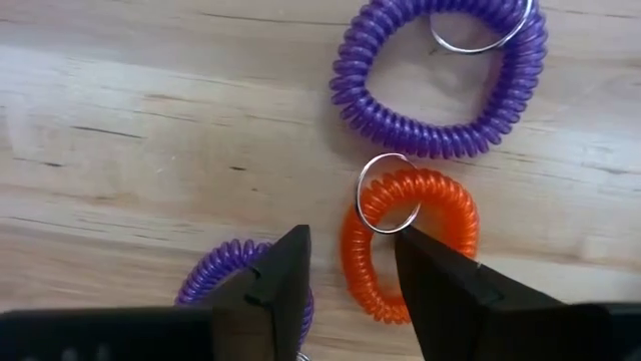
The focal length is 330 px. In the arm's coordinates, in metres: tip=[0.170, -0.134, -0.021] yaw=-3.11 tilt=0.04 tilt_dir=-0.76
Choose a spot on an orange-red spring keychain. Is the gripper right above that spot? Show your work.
Orange-red spring keychain: pixel (415, 186)
Where the gripper would land: (356, 237)
Offset right in the image ≈ 0.017 m
Offset up in the image ≈ 0.019 m
Image right, in the arm's axes = (cos(yaw), sin(yaw)) = (cos(-3.11), sin(-3.11)) = (-1.000, -0.032)
Image up, in the arm's axes = (-sin(yaw), cos(yaw)) = (0.032, -1.000)
Move = offset right · image right + offset up · image up = 0.017 · (-1.000, -0.032) + 0.019 · (0.032, -1.000) = (-0.016, -0.020) m
Goal = tip + move = (0.170, -0.134) + (-0.016, -0.020) = (0.154, -0.154) m
Distance to move = √((-0.016)² + (-0.020)²) = 0.026 m
Lined up (within 0.02 m)? 0.026 ≥ 0.02, so no
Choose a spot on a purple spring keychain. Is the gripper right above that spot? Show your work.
Purple spring keychain: pixel (513, 16)
Where the gripper would land: (356, 237)
Offset right in the image ≈ 0.037 m
Offset up in the image ≈ 0.066 m
Image right, in the arm's axes = (cos(yaw), sin(yaw)) = (cos(-3.11), sin(-3.11)) = (-1.000, -0.032)
Image up, in the arm's axes = (-sin(yaw), cos(yaw)) = (0.032, -1.000)
Move = offset right · image right + offset up · image up = 0.037 · (-1.000, -0.032) + 0.066 · (0.032, -1.000) = (-0.035, -0.067) m
Goal = tip + move = (0.170, -0.134) + (-0.035, -0.067) = (0.135, -0.201) m
Distance to move = √((-0.035)² + (-0.067)²) = 0.076 m
Lined up (within 0.02 m)? 0.076 ≥ 0.02, so no
